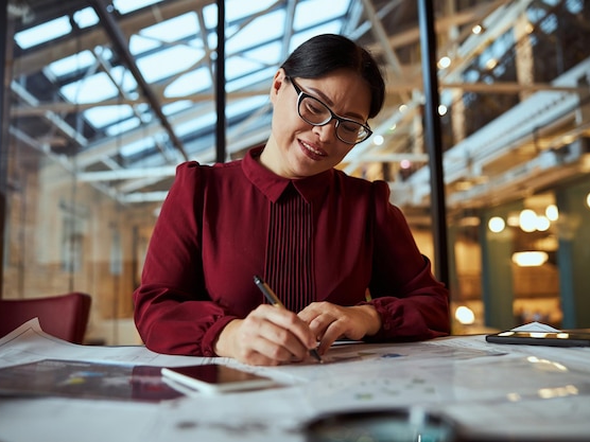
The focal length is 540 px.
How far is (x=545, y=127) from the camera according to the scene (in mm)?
4692

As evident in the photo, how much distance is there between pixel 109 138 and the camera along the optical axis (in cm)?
371

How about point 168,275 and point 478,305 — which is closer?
point 168,275

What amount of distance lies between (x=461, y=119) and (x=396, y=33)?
857 millimetres

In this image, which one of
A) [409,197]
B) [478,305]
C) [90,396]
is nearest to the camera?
[90,396]

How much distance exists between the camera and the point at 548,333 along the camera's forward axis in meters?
1.14

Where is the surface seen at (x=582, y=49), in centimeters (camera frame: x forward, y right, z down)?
(399, 216, -129)

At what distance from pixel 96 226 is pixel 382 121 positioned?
2.06 metres

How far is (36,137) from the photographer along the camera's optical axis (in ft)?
10.7

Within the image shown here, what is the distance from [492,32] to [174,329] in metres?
3.95

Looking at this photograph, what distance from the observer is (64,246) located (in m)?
3.43

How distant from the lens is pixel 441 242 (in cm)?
257

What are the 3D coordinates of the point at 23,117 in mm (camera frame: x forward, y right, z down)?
(3156, -1582, -607)

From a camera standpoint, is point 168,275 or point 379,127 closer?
point 168,275

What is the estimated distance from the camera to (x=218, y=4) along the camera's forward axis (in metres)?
2.60

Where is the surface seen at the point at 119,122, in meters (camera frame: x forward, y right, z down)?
(3.73, -1.21, -0.68)

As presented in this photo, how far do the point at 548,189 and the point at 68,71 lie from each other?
4038 mm

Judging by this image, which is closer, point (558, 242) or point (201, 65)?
point (201, 65)

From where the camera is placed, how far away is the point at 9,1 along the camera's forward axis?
9.18 feet

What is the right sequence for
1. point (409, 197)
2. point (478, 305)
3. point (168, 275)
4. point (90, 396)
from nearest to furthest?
point (90, 396)
point (168, 275)
point (409, 197)
point (478, 305)

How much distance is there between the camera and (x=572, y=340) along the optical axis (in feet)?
3.41

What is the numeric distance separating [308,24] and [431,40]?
1.49 meters

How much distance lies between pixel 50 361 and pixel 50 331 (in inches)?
30.9
